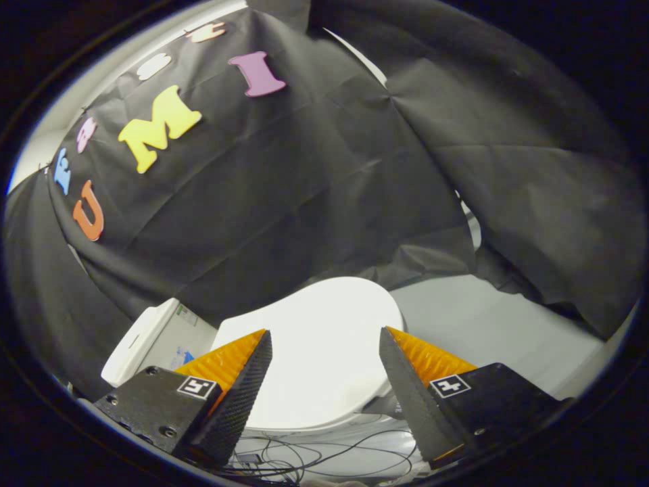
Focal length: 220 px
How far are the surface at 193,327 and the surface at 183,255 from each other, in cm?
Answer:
Roughly 55.4 cm
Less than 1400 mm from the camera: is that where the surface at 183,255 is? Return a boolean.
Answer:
True
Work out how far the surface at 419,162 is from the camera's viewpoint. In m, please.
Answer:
Roughly 0.741 m
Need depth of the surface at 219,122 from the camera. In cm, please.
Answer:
Roughly 66.2 cm
